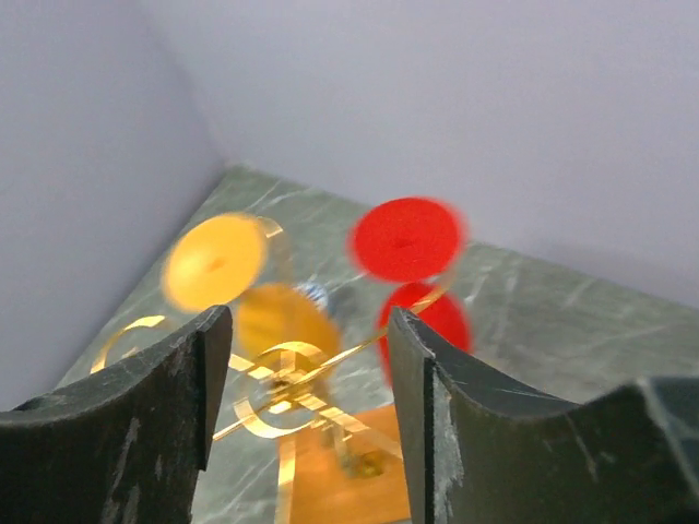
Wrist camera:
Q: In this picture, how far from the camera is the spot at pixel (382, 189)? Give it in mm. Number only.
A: 715
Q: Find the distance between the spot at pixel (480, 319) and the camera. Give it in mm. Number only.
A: 619
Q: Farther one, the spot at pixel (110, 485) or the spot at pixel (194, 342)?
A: spot at pixel (194, 342)
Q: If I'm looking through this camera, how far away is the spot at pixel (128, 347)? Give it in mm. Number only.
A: 718
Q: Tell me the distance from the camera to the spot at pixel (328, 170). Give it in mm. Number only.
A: 752
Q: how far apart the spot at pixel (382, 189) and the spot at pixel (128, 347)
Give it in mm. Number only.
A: 461
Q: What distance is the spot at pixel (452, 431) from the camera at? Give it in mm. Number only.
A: 79
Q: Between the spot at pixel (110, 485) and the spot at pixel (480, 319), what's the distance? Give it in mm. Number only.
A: 588
